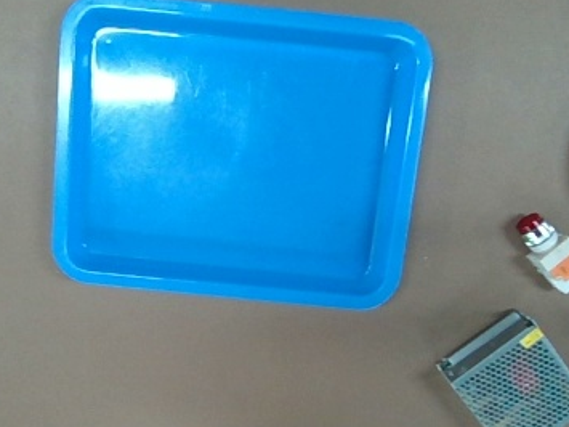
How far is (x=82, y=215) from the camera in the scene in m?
0.594

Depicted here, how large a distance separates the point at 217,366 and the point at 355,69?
322mm

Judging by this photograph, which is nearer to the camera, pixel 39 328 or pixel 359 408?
pixel 39 328

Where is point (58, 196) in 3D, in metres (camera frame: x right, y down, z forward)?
(-0.212, -0.016, 0.568)

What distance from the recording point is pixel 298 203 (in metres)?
0.615

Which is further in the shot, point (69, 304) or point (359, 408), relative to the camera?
point (359, 408)

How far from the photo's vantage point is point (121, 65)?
1.914ft

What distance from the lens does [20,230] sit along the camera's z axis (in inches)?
23.37

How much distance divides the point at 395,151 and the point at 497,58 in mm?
128

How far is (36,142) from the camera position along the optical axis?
58.6cm

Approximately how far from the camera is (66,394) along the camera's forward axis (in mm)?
618

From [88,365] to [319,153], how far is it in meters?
0.317

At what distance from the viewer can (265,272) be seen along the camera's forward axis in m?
0.619

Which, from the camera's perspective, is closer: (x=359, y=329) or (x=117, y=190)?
(x=117, y=190)

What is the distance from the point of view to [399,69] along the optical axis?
600 millimetres

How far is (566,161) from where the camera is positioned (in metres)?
0.633

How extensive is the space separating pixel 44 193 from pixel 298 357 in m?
0.303

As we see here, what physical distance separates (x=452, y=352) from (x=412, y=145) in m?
0.219

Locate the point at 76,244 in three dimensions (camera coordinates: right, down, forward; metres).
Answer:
(-0.202, 0.030, 0.586)

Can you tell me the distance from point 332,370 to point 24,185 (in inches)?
14.19

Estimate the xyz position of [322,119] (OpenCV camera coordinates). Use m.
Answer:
(0.035, -0.088, 0.607)
